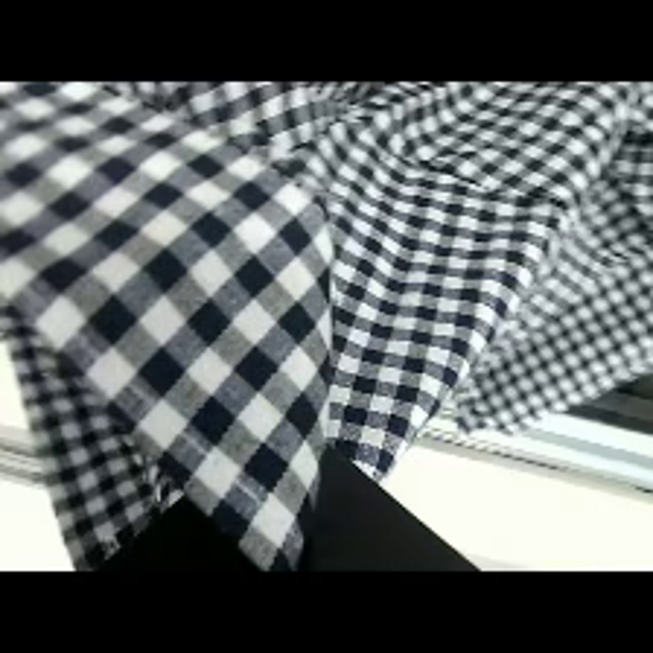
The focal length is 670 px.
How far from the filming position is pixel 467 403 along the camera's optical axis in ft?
1.311

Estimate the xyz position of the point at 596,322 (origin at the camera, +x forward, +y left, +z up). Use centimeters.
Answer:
(37.9, -17.7, 2.3)

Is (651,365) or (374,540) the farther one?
(651,365)

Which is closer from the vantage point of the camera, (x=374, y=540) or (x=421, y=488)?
(x=374, y=540)

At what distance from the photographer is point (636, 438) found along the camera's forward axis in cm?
42.2

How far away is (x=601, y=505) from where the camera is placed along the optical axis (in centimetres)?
44.5

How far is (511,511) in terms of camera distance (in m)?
0.455

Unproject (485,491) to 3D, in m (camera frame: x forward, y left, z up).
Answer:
(0.452, -0.136, -0.087)

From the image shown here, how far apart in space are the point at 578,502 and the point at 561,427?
0.059 meters

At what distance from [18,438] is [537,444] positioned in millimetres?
359

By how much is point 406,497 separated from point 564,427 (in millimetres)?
112

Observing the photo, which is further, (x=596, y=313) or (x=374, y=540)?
(x=596, y=313)

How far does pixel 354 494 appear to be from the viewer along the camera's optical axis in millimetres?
133

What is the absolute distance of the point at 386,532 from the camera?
4.56 inches

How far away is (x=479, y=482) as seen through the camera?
44.9 cm

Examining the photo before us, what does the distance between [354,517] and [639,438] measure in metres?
0.366

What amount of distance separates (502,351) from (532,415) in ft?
0.134

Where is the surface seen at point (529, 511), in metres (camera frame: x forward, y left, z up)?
(0.453, -0.166, -0.101)

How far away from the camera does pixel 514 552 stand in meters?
0.466

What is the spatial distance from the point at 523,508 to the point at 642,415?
9.7 centimetres

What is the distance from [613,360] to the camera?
37.7cm
